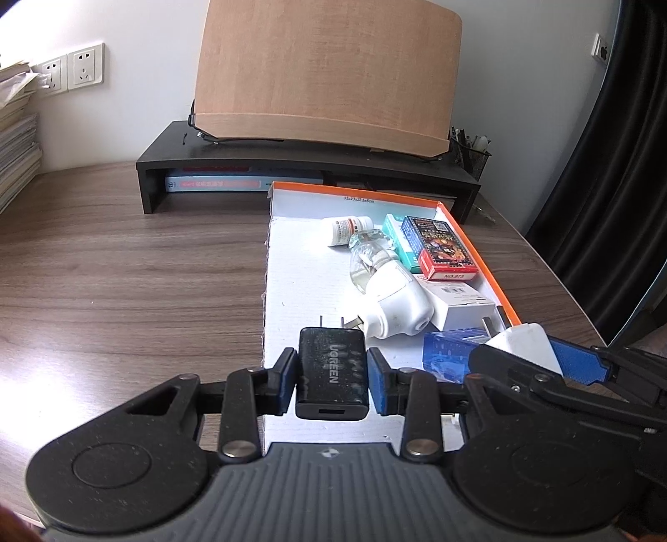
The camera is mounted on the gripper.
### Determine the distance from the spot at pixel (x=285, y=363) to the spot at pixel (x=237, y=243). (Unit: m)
My estimate is 0.241 m.

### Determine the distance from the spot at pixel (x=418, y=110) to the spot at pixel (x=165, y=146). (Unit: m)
My estimate is 0.366 m.

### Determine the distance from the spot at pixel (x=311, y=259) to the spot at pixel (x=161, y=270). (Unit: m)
My estimate is 0.161 m.

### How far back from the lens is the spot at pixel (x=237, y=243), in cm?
Somewhere near 33.7 cm.

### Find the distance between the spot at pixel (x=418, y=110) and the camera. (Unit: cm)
Somewhere near 40.6 cm.

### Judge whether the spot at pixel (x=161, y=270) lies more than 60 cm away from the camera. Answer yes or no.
no

